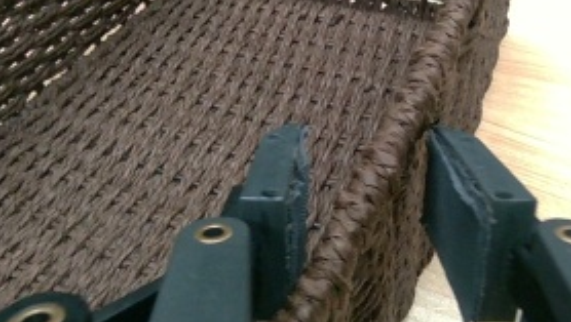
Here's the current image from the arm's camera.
**Check which of pixel (278, 109) and pixel (212, 251) is farther from the camera.**
pixel (278, 109)

**depth of pixel (109, 42)
In centimetres, please. Just the number.**
32

**Pixel (103, 245) — depth, in centimetres? Just the number.**
22

**the depth at pixel (567, 251), in centimetres? Just the number.**
6

**whats closer to the camera pixel (105, 17) or pixel (109, 273)**
pixel (109, 273)

